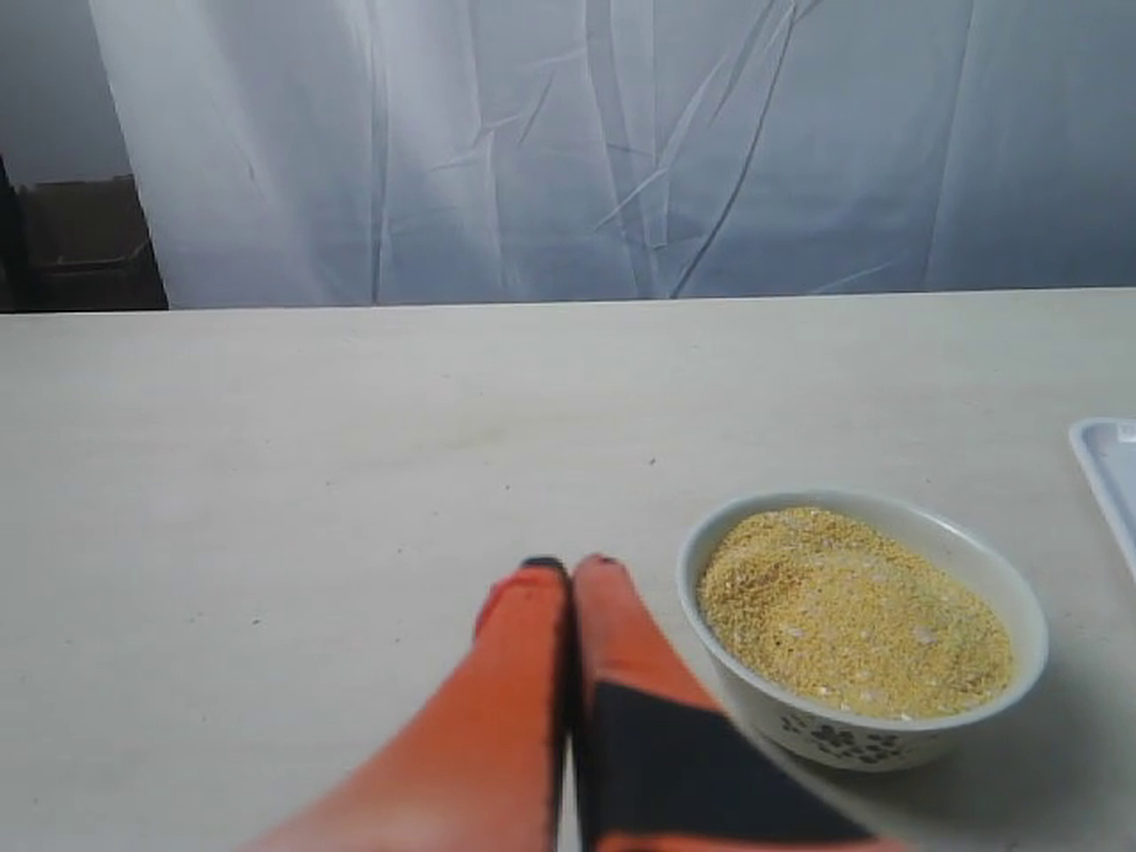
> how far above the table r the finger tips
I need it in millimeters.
190 mm
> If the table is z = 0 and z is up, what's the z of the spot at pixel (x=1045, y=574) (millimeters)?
0 mm
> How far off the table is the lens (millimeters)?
276 mm
